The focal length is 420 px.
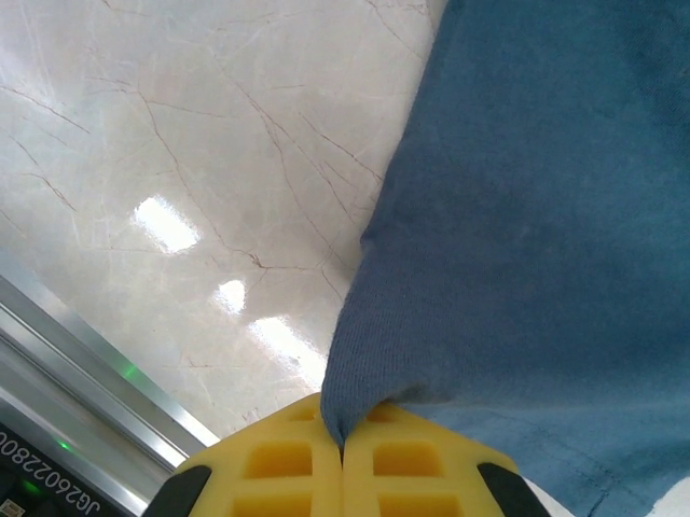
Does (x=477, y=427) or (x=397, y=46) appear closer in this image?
(x=397, y=46)

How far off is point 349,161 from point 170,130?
52mm

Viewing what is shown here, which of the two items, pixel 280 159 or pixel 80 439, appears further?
pixel 80 439

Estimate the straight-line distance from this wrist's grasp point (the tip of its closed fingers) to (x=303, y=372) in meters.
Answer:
0.051

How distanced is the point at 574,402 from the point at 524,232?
0.058 metres

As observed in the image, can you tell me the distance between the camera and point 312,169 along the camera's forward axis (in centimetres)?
12.5

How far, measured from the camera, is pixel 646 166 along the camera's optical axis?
0.124 m

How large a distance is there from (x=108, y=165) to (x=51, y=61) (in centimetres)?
3.0

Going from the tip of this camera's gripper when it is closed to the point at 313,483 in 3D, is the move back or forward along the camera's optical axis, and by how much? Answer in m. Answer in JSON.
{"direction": "back", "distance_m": 0.034}

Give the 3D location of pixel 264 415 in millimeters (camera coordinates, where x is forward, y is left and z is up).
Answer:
(146, 26, -54)

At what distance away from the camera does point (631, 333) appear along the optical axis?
0.445ft

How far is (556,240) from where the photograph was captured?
0.426 feet

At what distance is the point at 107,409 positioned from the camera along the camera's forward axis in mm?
147

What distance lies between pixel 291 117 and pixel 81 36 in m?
0.060

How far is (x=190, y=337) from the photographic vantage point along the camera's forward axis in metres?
0.137

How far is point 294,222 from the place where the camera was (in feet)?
0.423

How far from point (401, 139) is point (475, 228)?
3.5cm

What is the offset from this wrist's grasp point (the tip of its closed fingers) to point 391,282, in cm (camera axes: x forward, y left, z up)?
(3.5, -1.5, 2.8)

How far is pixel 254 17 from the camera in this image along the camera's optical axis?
11.4 centimetres

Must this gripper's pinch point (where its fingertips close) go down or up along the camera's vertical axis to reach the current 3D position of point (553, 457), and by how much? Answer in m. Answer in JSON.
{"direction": "down", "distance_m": 0.036}

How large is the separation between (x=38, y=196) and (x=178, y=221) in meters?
0.041

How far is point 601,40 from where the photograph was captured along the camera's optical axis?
0.115 m

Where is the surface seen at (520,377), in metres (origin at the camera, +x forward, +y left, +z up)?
(0.131, -0.057, -0.037)

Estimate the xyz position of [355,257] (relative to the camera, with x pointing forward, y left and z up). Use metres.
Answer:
(0.133, -0.005, 0.001)

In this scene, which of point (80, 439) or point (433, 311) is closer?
point (433, 311)
